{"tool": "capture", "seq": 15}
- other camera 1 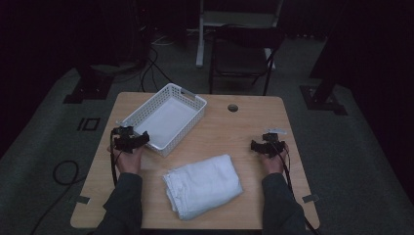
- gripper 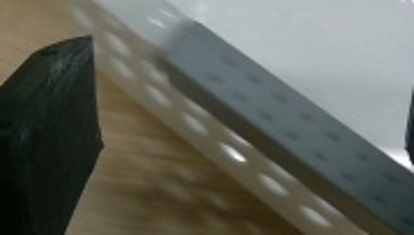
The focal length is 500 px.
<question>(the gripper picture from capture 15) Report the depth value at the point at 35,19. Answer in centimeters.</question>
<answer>19.5 centimeters</answer>
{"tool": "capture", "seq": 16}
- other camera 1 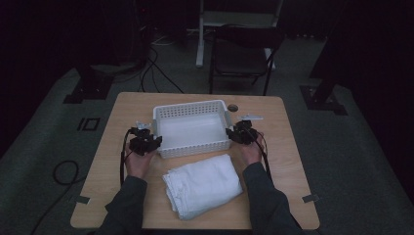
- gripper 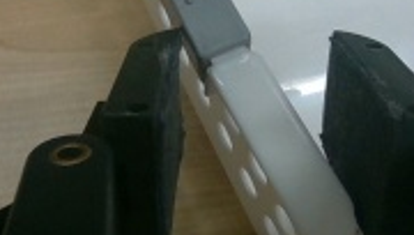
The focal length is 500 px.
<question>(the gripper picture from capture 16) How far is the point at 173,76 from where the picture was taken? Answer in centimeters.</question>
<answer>9.1 centimeters</answer>
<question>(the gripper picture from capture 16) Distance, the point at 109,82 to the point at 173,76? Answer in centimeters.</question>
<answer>8.8 centimeters</answer>
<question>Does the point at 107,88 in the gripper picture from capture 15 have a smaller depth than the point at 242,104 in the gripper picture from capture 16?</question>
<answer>No</answer>
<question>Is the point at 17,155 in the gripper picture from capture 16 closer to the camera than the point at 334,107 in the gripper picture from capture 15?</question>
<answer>Yes</answer>
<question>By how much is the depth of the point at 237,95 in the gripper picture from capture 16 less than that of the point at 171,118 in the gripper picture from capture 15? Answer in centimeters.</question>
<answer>7.2 centimeters</answer>
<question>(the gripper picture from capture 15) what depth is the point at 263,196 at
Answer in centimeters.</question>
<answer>16.8 centimeters</answer>
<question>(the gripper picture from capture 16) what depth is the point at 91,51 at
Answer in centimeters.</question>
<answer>17.8 centimeters</answer>
